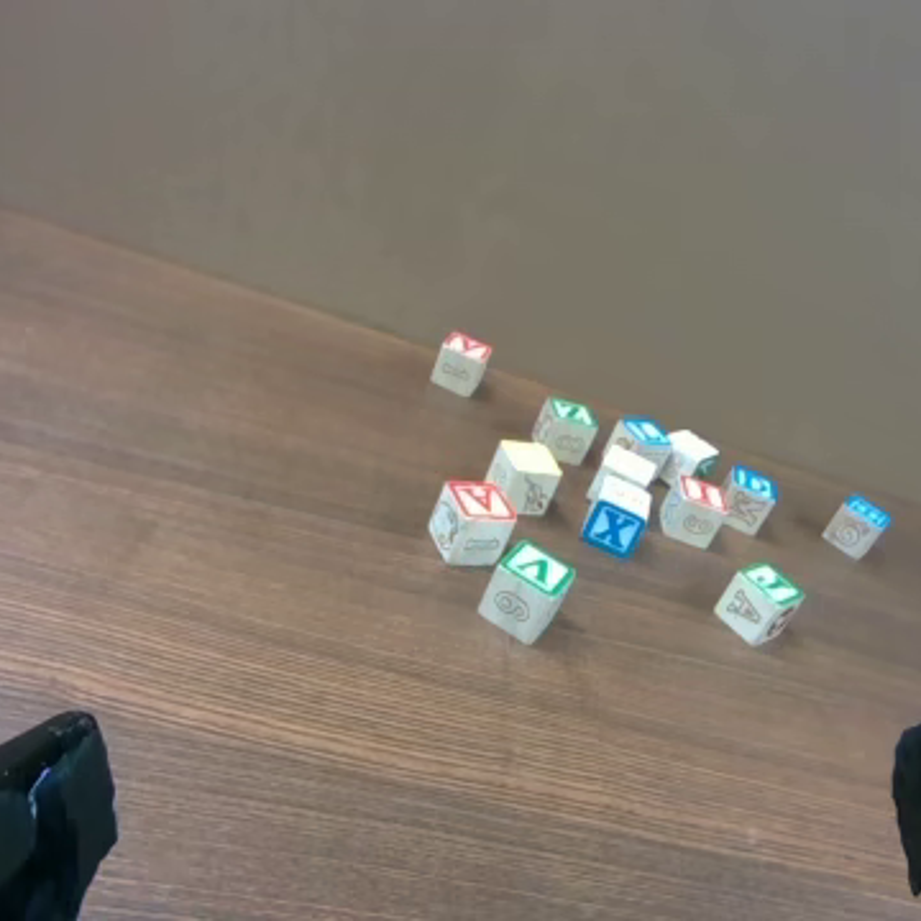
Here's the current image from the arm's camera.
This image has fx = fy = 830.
Question: Does the red-faced cube located at [697, 502] appear on the left or right relative to the tool tip?
Answer: Right.

Question: Should the TCP slide left or right to align with the green-faced cube located at [758, 602]?
Answer: Right.

Question: how far in front of the tool tip is the red-faced cube located at [697, 502], along the approach
Roughly is fine. Write numbers in words.
Answer: Thirty-seven centimetres.

Question: How far should I advance the hand so its fingertips are level with the green-faced cube located at [758, 602]? Roughly is fine. Write numbers in words.
Answer: Twenty-nine centimetres.

